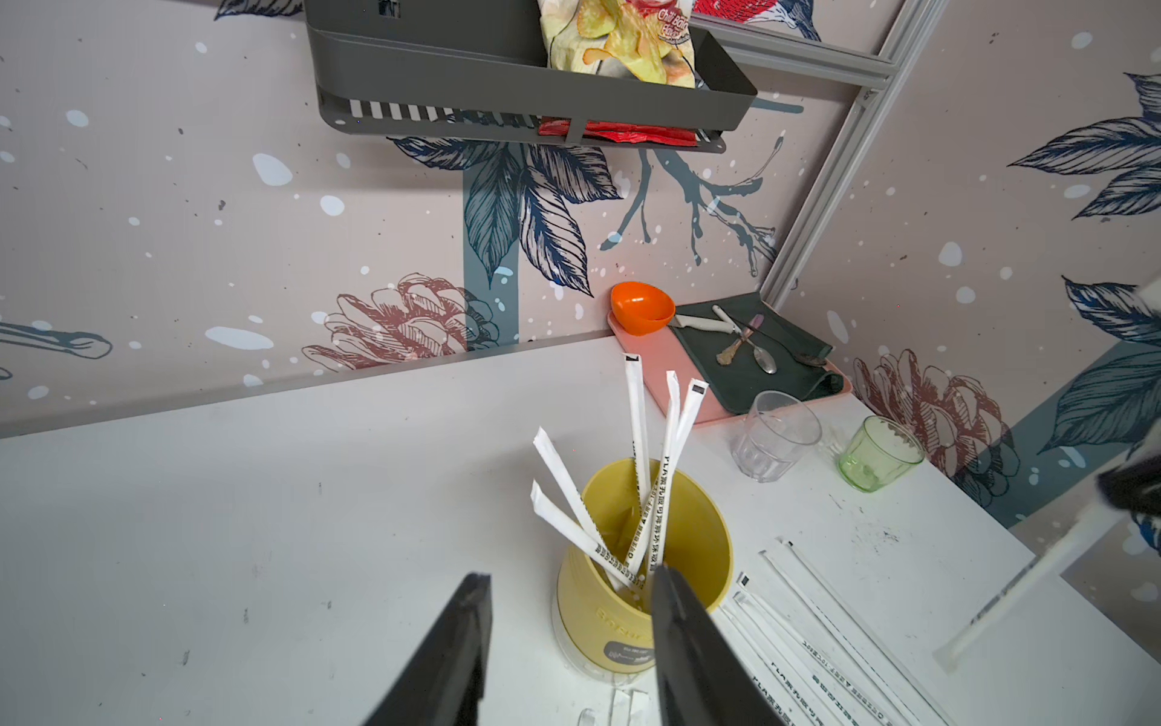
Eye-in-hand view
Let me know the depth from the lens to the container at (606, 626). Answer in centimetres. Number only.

28

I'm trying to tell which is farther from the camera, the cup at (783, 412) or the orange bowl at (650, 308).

orange bowl

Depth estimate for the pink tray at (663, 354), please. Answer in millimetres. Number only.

701

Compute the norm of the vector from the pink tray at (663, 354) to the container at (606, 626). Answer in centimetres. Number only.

48

